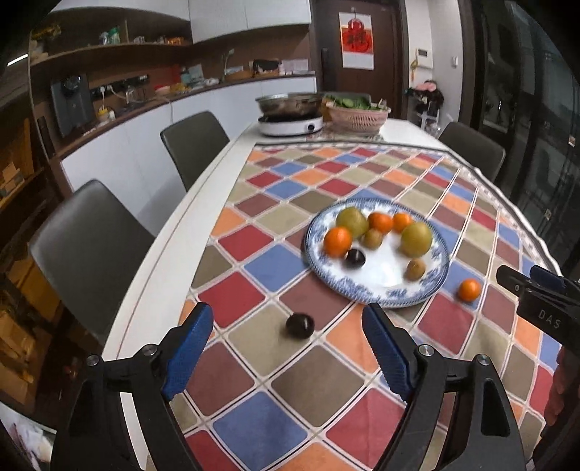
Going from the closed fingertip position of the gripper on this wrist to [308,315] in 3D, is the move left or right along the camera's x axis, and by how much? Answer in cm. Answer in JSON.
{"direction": "right", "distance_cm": 2.2}

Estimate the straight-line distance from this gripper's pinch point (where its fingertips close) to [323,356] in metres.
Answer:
0.117

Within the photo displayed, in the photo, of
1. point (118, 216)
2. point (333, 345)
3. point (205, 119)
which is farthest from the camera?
point (205, 119)

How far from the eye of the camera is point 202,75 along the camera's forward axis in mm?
1603

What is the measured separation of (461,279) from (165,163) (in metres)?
1.322

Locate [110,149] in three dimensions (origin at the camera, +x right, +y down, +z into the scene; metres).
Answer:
(-0.738, -0.402, 0.641)

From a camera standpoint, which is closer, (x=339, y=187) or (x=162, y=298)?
(x=162, y=298)

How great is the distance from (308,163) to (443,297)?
44.7 centimetres

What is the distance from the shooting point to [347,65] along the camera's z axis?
165.2cm

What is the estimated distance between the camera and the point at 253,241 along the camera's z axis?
1.133ft

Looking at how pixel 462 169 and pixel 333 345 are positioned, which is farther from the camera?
pixel 462 169

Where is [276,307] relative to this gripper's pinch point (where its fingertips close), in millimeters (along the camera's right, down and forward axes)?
(-13, 38, 126)

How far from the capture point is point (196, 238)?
0.363m

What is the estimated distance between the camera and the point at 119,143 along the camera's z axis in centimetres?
68.7

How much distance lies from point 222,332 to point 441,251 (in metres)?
0.321

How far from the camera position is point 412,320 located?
0.222m

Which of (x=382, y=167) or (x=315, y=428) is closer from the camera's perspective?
(x=315, y=428)

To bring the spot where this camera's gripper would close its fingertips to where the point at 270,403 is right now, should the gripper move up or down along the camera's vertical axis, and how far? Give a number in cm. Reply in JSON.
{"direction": "down", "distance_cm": 11.6}

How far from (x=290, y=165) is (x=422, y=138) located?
2.103 ft

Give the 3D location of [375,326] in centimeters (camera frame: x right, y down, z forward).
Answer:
(4.1, 3.7, 9.3)

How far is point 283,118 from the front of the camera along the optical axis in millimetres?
711

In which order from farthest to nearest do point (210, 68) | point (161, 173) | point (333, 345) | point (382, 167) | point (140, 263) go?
1. point (210, 68)
2. point (161, 173)
3. point (140, 263)
4. point (382, 167)
5. point (333, 345)

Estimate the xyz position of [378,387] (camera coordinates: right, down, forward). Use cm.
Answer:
(9.0, 13.9, 17.5)

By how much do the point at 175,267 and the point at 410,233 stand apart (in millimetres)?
351

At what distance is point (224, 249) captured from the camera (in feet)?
1.105

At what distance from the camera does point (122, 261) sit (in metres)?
0.580

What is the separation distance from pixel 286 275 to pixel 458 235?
31.4 cm
